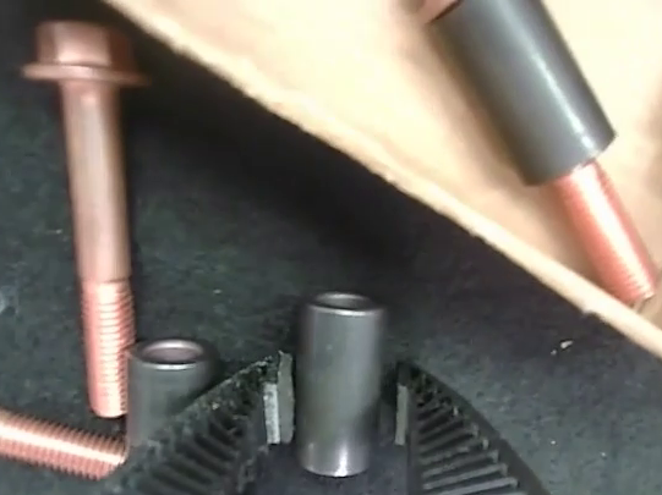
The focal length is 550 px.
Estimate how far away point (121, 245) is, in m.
0.115
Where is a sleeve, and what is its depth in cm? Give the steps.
Location: (339, 384)
Edges: (330, 475), (344, 294)
Span in the image = sqrt((344 - 330)^2 + (475 - 294)^2) = 182 px
Physical span ≈ 3.8 cm
Distance = focal length * physical span / span in the image = 550 * 3.8 / 182 = 11.5 cm
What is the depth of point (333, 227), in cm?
11.9
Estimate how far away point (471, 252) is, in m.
0.119
